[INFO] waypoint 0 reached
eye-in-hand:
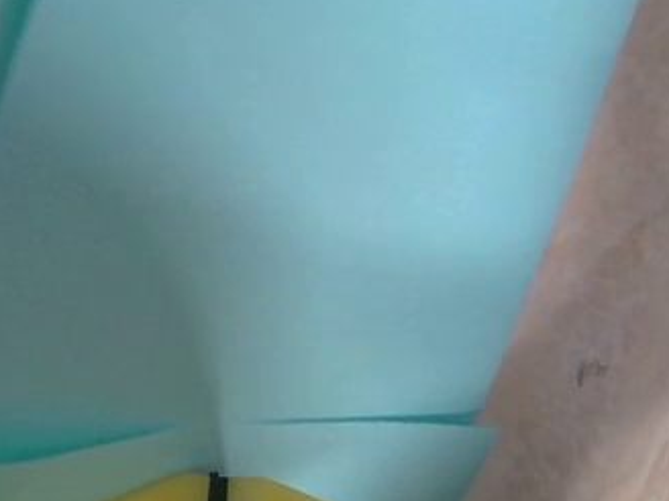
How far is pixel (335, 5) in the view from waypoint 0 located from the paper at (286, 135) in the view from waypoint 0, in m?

0.014 m

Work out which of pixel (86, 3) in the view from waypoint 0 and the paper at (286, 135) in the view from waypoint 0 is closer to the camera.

Pixel (86, 3) in the view from waypoint 0

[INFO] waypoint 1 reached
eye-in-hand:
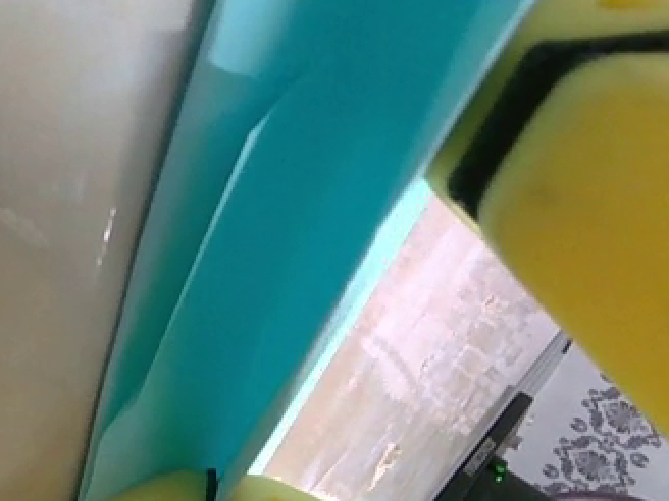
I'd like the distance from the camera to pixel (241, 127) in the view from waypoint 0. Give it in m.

0.079 m

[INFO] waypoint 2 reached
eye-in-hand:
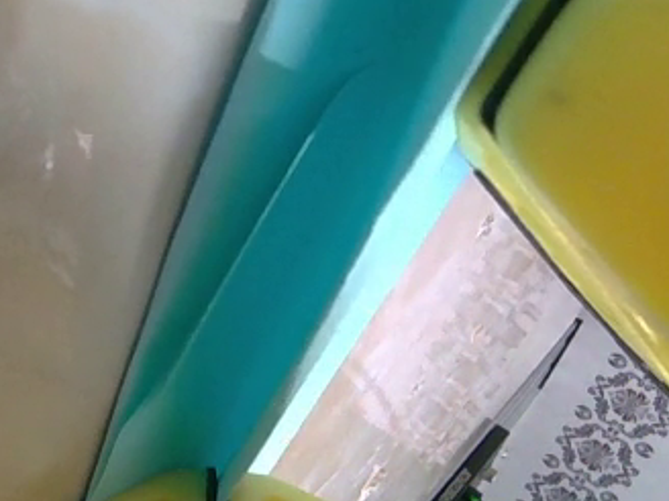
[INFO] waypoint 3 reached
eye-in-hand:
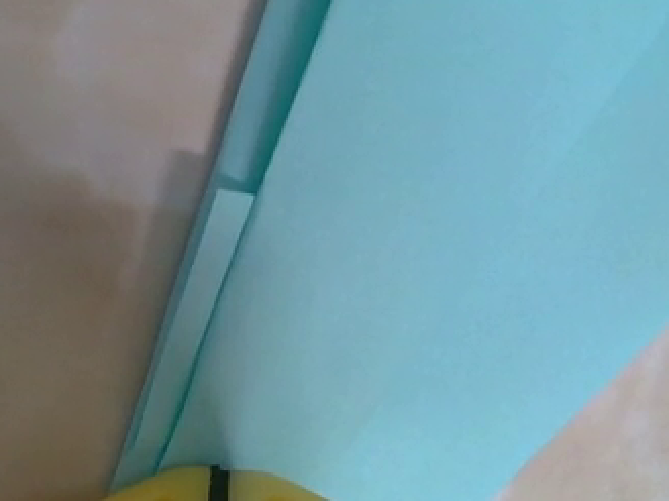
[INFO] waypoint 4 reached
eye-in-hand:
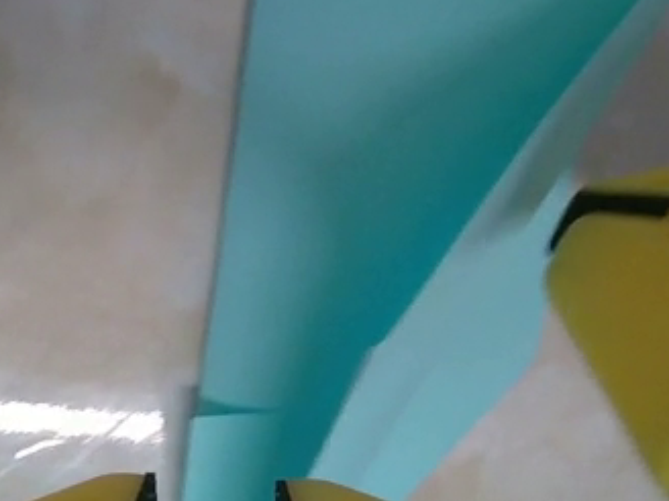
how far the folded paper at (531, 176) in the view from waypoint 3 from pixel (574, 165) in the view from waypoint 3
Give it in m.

0.009 m

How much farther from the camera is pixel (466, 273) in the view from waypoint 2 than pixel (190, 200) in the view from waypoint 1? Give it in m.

0.122 m

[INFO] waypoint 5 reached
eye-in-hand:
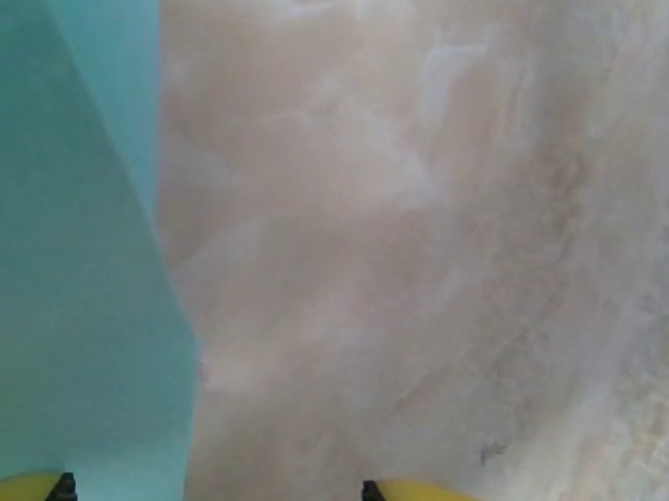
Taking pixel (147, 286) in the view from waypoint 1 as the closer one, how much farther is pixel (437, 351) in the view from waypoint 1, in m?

0.146 m

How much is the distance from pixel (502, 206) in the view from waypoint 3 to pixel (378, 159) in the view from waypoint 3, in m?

0.023 m

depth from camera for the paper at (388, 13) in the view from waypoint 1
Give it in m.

0.057 m

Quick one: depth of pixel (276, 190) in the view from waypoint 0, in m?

0.085 m

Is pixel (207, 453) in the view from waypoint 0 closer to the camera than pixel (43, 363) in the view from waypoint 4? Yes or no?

Yes

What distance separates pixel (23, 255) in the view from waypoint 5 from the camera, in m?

0.080 m

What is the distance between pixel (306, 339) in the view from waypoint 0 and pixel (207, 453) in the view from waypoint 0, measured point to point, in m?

0.018 m

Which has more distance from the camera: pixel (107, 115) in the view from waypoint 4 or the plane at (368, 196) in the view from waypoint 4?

The plane at (368, 196) in the view from waypoint 4

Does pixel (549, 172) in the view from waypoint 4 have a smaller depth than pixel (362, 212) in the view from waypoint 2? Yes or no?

No

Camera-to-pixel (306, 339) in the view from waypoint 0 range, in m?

0.098 m

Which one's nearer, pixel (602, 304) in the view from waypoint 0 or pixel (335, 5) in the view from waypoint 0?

Pixel (335, 5) in the view from waypoint 0

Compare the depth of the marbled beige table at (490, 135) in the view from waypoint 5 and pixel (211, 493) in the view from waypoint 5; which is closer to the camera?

Pixel (211, 493) in the view from waypoint 5

